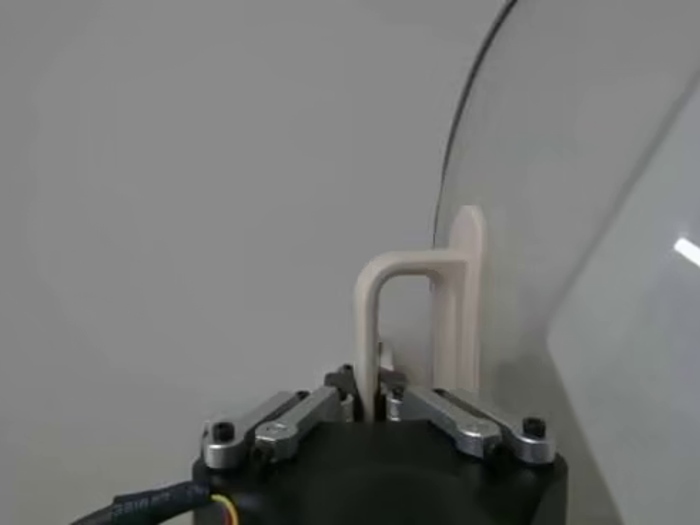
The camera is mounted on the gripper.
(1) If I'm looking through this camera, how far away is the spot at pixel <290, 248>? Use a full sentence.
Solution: The distance from the camera to the spot at pixel <290, 248> is 62.8 cm.
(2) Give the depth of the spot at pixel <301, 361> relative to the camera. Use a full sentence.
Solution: The spot at pixel <301, 361> is at a depth of 73.3 cm.
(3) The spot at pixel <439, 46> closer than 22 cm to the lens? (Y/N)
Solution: N.
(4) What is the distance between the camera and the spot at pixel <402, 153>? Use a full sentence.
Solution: Looking through the camera, the spot at pixel <402, 153> is about 54.7 cm away.
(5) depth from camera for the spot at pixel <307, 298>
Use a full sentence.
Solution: The distance between the camera and the spot at pixel <307, 298> comes out to 67.1 cm.
